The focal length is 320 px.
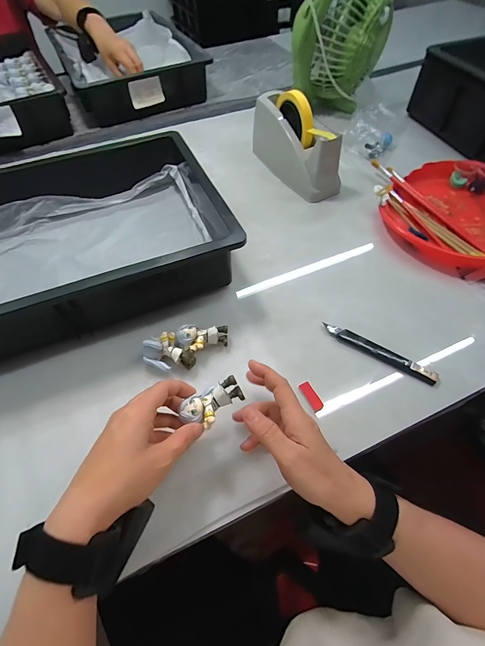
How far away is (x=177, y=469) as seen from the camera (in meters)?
0.316

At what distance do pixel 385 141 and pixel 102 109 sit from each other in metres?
0.620

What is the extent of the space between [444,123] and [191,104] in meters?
0.575

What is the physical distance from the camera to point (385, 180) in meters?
0.574

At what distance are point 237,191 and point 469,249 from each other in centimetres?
38.4

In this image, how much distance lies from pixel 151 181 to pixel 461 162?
1.789ft

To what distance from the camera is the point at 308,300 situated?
17.23 inches

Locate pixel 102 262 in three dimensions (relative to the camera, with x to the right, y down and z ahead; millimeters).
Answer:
(-211, -91, 479)

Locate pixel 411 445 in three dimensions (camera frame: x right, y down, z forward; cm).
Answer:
(30.7, 22.3, 57.6)

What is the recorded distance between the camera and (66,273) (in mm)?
467

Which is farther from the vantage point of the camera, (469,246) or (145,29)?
(145,29)

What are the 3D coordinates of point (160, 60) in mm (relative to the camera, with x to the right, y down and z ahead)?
(-199, -640, 773)

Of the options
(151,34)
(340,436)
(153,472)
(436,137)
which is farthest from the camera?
(151,34)

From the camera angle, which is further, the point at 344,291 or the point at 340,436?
the point at 344,291

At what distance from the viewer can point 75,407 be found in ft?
1.220

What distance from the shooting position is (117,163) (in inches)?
26.72

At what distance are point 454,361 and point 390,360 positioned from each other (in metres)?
0.074

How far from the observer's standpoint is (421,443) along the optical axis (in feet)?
1.843

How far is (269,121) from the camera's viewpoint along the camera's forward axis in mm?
589

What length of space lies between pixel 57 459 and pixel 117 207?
16.33 inches

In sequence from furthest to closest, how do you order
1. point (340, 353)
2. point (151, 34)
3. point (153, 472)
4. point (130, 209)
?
point (151, 34) → point (130, 209) → point (340, 353) → point (153, 472)

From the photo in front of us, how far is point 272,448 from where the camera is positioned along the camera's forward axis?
0.264m

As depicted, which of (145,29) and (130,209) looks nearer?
(130,209)
